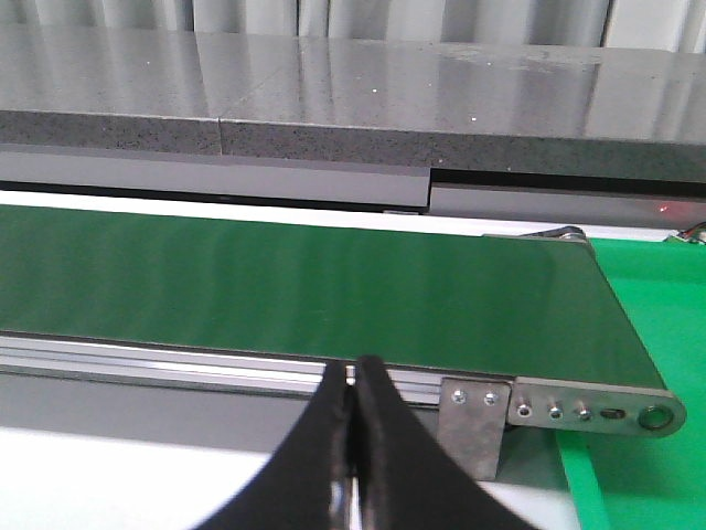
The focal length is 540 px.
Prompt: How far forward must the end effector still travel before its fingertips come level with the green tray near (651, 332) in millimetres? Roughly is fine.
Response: Along the gripper's pointing direction, the green tray near (651, 332) lies ahead of the fingertips by 272mm.

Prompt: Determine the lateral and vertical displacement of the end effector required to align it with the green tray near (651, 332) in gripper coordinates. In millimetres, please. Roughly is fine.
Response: In the gripper's frame, pointing the fingers straight at the green tray near (651, 332) calls for a shift of 224mm right and 132mm down.

